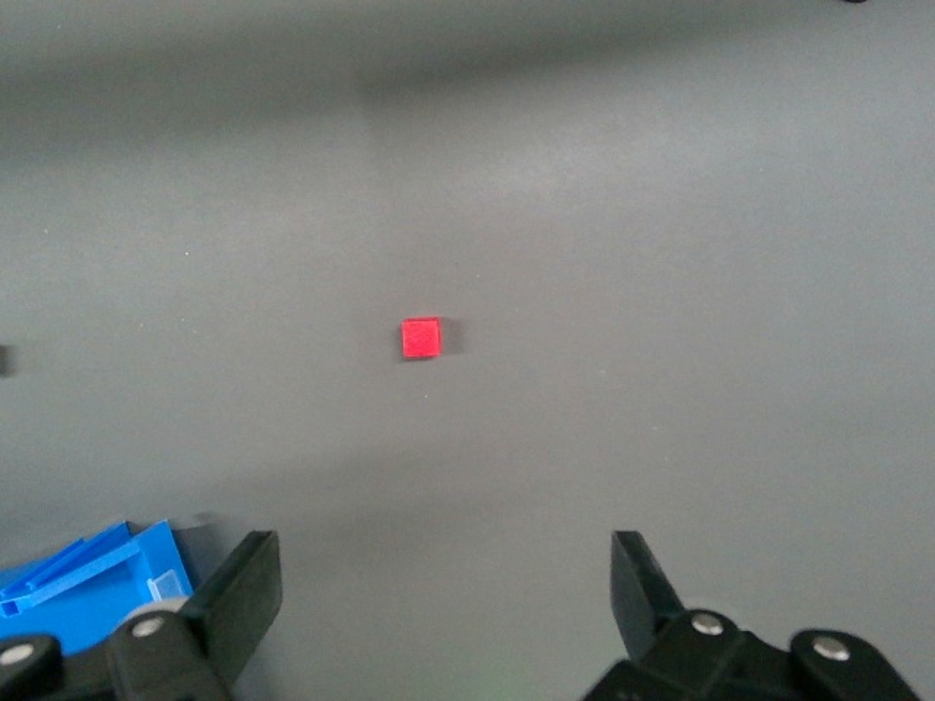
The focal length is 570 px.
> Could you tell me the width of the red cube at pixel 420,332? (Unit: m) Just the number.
0.038
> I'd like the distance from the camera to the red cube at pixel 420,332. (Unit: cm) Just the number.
56.6
